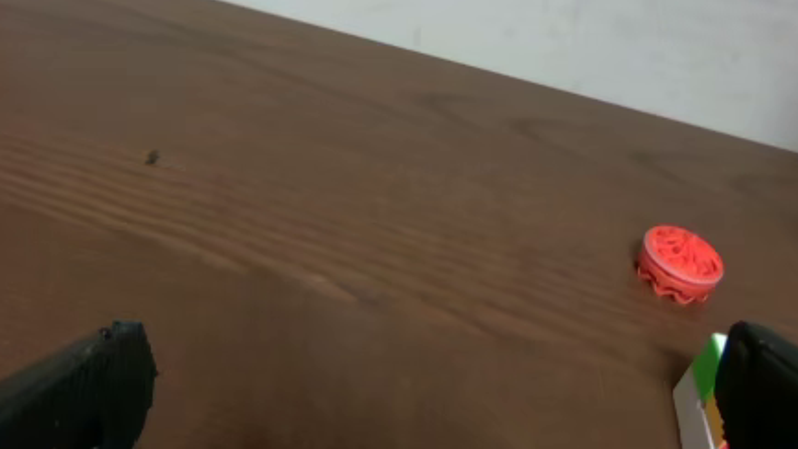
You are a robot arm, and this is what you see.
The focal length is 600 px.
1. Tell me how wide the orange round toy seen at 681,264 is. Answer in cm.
~5.0 cm
